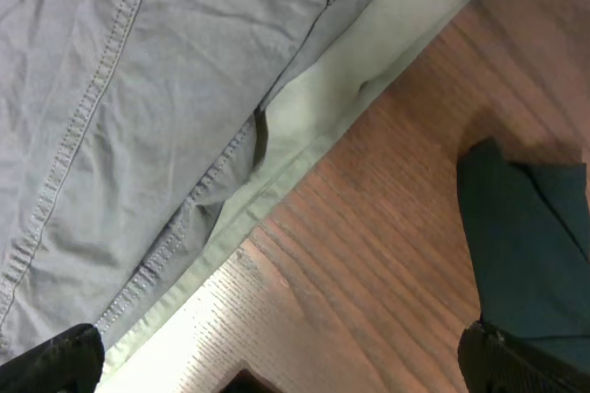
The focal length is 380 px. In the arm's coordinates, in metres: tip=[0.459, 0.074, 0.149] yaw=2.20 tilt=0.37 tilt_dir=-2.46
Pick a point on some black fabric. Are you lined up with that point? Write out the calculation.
Black fabric: pixel (545, 297)
Where the gripper would land: (285, 238)
Offset right in the picture ≈ 0.171 m
Offset up in the picture ≈ -0.037 m
Picture right, in the arm's axes = (cos(yaw), sin(yaw)) = (cos(2.20), sin(2.20)) = (-0.589, 0.808)
Picture up, in the arm's axes = (-sin(yaw), cos(yaw)) = (-0.808, -0.589)
Move = offset right * picture right + offset up * picture up = 0.171 * (-0.589, 0.808) + (-0.037) * (-0.808, -0.589) = (-0.071, 0.160) m
New position = tip + move = (0.459, 0.074) + (-0.071, 0.160) = (0.388, 0.234) m
Length of the move = sqrt((-0.071)^2 + 0.160^2) = 0.175 m
Lined up (within 0.02 m)? 0.175 >= 0.02, so no
